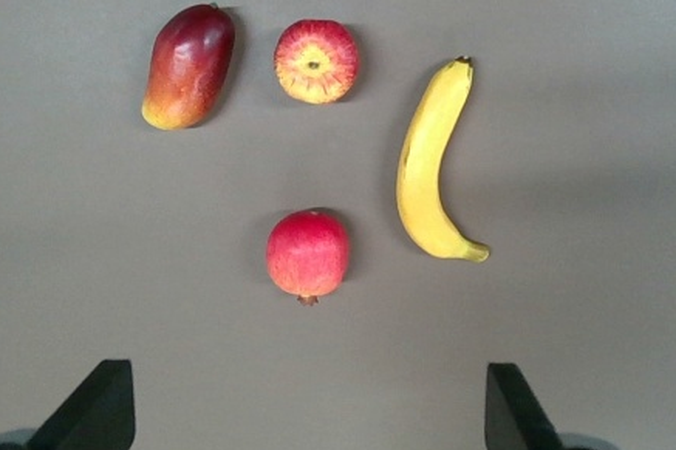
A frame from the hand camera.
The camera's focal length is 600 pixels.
Swinging the camera left or right: which one points it more at the oblong dark-red mango? Left
In a copy of this image mirrored left-to-right, is the oblong dark-red mango to the left or right of the curved yellow banana? Right
Which way would you flick the curved yellow banana, right or left from the camera's view, to widen its gap to the apple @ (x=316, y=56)? Right
If a horizontal line swept down the image from its top edge, which would it touch first, the apple or the curved yellow banana? The apple
